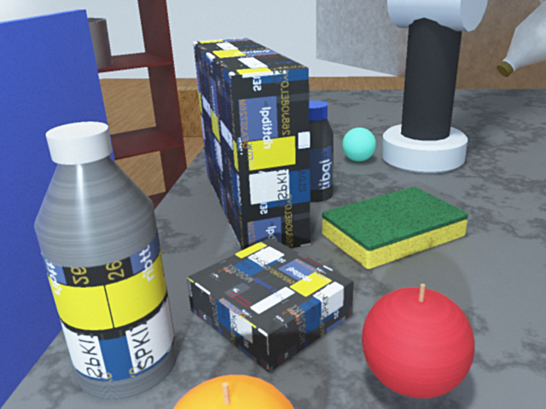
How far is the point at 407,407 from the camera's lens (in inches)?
11.04

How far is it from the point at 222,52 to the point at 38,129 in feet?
1.775

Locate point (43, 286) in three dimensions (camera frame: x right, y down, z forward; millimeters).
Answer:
(-409, 147, 891)

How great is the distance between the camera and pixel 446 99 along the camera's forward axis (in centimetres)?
57.3

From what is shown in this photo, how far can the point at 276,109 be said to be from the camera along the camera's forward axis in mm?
387

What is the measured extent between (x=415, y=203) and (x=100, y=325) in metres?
0.307

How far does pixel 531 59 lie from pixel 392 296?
33.14 inches

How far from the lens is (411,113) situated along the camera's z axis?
0.589m

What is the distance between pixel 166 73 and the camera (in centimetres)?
142.7

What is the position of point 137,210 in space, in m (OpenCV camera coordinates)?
(-0.072, 0.003, 0.266)

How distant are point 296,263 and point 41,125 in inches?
27.03

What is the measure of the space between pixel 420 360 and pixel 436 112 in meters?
0.389

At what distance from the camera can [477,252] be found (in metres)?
0.426

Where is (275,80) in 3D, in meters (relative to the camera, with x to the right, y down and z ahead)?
(0.002, -0.095, 0.377)

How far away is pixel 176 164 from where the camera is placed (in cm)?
157.2

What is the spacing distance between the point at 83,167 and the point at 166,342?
0.120 meters

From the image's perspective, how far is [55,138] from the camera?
0.245m

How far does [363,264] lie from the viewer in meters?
0.411
